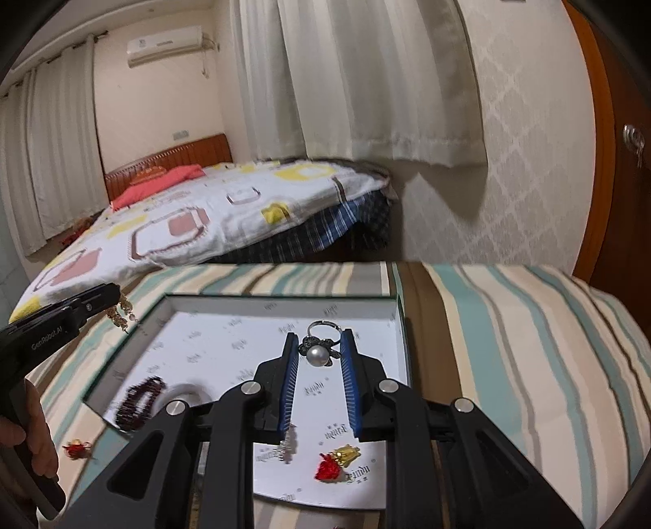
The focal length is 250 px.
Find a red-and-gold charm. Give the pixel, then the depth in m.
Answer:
[336, 462], 0.143 m

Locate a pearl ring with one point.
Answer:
(320, 353)

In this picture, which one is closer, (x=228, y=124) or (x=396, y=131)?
(x=396, y=131)

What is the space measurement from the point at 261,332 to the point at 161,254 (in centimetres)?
46.0

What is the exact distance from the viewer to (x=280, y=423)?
0.064 metres

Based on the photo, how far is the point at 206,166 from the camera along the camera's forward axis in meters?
2.232

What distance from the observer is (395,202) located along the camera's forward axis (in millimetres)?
897

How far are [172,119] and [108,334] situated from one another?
8.582 feet

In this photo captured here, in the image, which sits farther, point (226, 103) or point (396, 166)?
point (226, 103)

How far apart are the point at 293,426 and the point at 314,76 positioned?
1111 millimetres

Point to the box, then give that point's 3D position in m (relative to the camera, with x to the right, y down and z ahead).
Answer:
[228, 346], at (-0.103, 0.079, 0.269)

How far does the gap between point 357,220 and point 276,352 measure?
0.578m

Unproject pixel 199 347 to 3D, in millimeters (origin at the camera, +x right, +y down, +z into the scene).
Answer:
(-143, 84, 271)

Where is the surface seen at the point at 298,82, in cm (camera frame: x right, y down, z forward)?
(-8.6, -88.8, 87.0)

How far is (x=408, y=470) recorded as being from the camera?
41mm

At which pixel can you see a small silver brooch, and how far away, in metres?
(287,446), 0.165 metres

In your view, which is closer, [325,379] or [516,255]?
[325,379]

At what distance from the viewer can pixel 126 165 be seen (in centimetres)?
176.0

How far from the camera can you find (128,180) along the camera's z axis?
71.10 inches

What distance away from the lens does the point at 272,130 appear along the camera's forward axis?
1.150 meters

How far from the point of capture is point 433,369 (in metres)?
0.206
